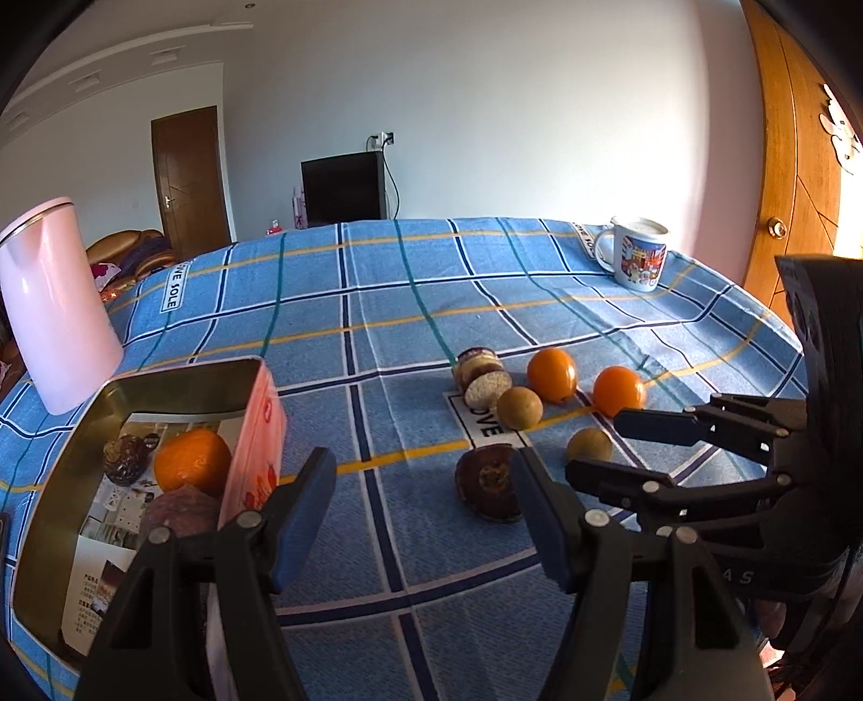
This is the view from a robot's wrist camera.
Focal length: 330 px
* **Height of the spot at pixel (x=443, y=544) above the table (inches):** 0.0
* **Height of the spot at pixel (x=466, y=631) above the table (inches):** 0.0
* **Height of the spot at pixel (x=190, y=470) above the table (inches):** 1.4
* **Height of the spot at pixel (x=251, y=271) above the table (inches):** 1.3
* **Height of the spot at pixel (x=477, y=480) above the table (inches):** 0.7
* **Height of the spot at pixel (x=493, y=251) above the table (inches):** 0.9
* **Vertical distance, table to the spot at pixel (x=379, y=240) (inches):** 1.6
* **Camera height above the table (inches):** 5.7
